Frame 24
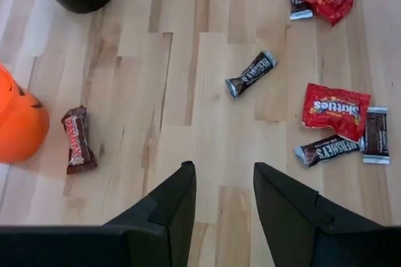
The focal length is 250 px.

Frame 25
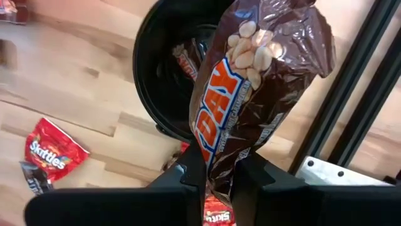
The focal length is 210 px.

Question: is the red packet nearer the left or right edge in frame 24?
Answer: Right.

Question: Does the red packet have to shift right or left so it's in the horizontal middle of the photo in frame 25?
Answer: Right.

